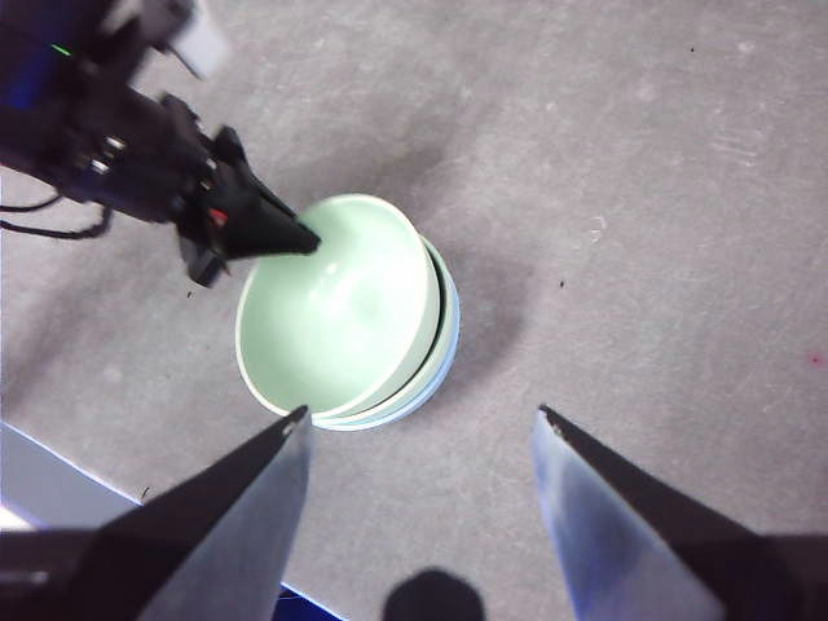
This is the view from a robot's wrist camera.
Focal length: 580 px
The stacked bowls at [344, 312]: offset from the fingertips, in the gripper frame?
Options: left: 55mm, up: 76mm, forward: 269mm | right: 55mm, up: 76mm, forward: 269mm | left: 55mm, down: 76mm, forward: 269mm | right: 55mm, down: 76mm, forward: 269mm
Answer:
left: 55mm, down: 76mm, forward: 269mm
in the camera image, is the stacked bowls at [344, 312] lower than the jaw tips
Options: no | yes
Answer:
no
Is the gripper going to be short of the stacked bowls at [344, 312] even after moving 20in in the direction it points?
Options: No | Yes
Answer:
No
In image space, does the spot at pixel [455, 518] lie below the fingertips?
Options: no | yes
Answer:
yes
